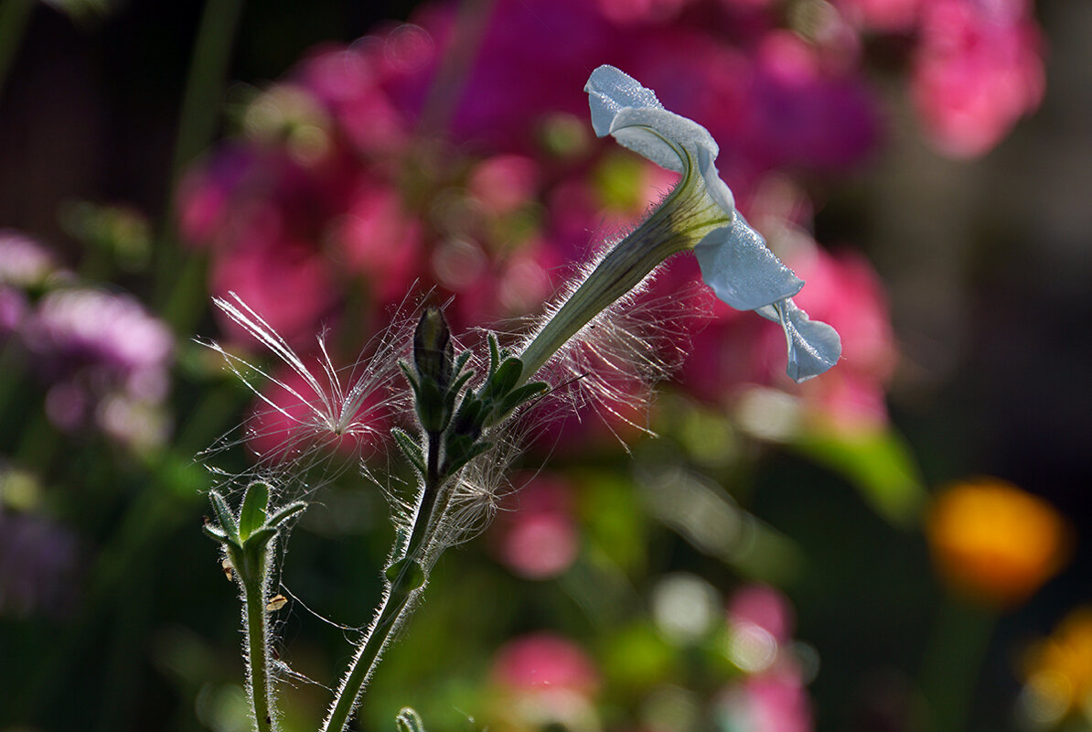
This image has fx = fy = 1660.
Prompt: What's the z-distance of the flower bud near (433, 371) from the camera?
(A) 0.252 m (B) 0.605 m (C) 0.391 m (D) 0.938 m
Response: A

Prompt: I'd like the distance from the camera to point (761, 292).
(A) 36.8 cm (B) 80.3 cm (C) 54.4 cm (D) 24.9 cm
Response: D

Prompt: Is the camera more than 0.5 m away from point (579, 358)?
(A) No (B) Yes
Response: A

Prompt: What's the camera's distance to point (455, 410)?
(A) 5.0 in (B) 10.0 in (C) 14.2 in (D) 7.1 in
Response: B

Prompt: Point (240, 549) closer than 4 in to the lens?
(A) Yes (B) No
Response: B

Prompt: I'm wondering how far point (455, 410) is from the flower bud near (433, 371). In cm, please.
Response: 0.7 cm

